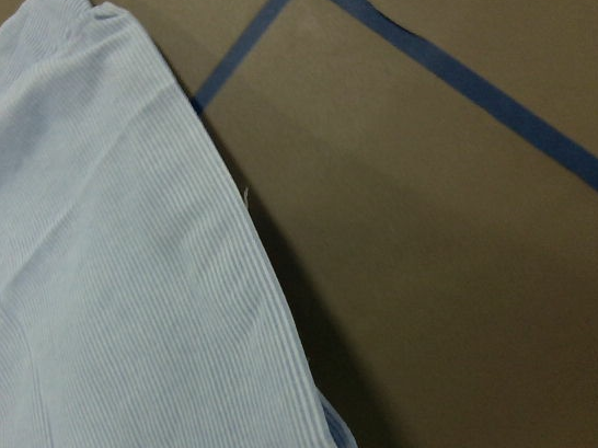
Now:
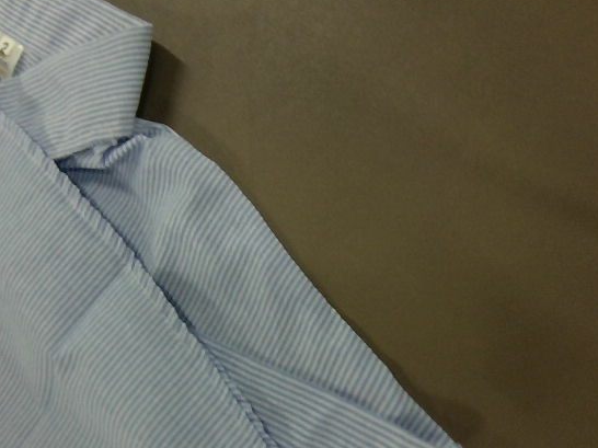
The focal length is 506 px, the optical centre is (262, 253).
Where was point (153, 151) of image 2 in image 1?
out of view
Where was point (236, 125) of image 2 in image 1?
out of view
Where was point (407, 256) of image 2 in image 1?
out of view
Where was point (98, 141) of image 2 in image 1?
out of view
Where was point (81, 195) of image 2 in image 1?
out of view
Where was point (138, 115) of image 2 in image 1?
out of view
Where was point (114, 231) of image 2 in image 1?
out of view
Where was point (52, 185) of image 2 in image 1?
out of view
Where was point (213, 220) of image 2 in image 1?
out of view
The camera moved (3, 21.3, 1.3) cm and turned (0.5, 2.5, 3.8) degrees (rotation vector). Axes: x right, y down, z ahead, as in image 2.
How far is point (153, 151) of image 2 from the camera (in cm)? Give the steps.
Same point in image 1: out of view, so can't triangulate
Estimated depth ≈ 21.0 cm
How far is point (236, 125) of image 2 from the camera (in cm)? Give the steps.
Same point in image 1: out of view, so can't triangulate
Estimated depth ≈ 20.6 cm
